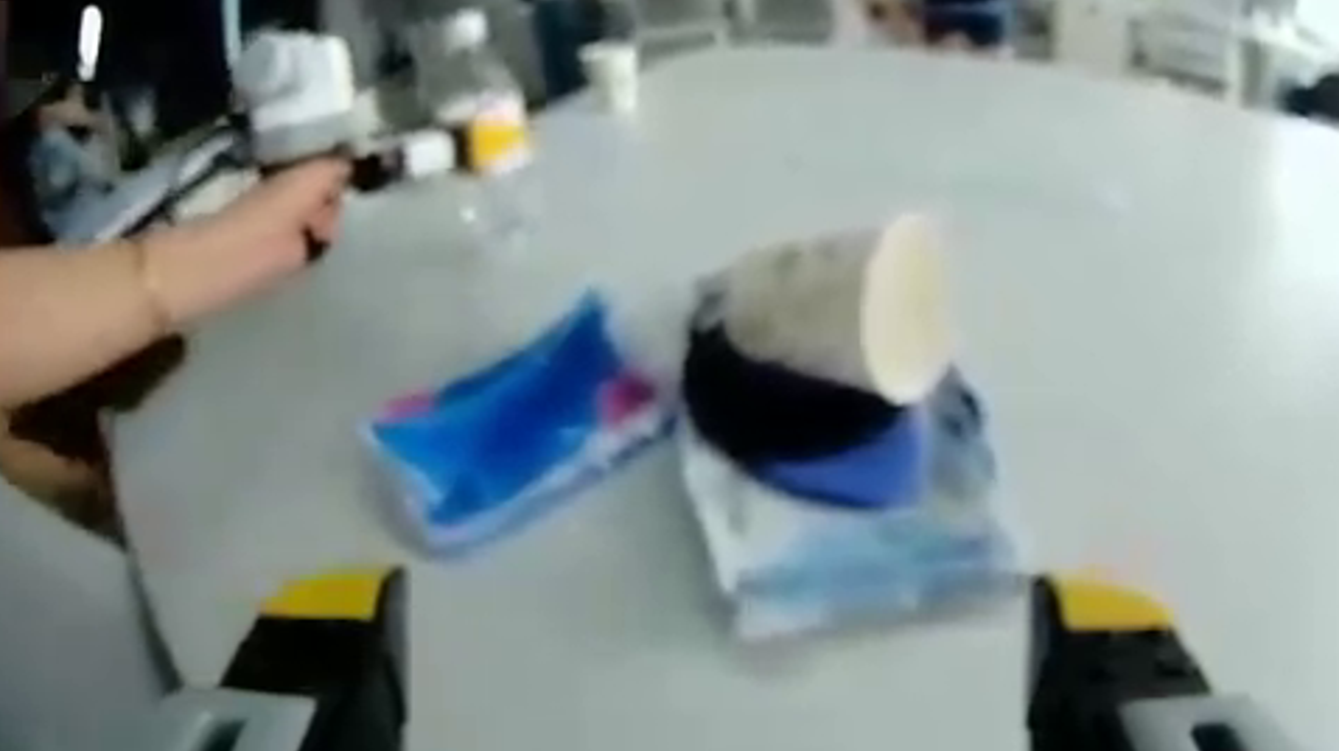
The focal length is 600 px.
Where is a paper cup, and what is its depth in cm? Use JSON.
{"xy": [844, 306], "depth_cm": 19.7}
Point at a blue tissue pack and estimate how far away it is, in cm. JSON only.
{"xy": [497, 446], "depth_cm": 25.2}
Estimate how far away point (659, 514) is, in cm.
22.8
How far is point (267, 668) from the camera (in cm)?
6.0
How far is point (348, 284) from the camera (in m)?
0.45
